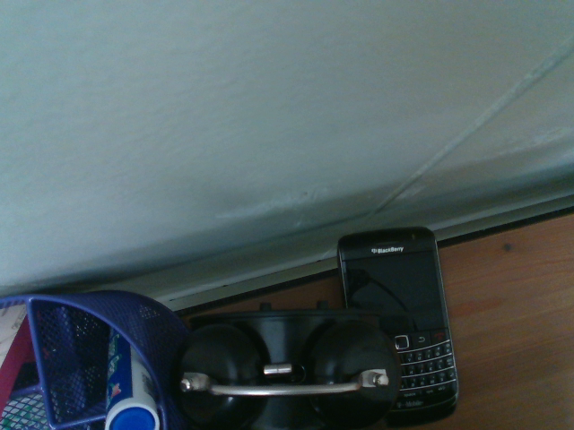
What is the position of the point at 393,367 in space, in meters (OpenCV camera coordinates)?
(0.042, 0.063, 0.216)

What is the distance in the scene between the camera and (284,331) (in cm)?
22.9

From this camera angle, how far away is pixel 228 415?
0.21 metres

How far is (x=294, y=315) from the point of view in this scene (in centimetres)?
23.0

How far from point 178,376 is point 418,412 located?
152 mm

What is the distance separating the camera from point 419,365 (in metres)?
0.30

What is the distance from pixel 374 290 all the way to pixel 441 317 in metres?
0.04

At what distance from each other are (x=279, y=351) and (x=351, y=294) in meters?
0.09

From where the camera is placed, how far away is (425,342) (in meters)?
0.30

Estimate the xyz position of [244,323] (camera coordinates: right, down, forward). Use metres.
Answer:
(-0.019, 0.049, 0.233)

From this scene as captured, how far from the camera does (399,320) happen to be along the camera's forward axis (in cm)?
30.6

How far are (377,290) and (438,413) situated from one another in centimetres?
7.4

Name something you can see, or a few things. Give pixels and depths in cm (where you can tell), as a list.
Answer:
- blue mesh pen holder (86,358)
- black phone (400,318): 30.6 cm
- metal bar (287,391)

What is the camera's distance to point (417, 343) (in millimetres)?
305

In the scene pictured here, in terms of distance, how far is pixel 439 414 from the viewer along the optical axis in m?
0.30
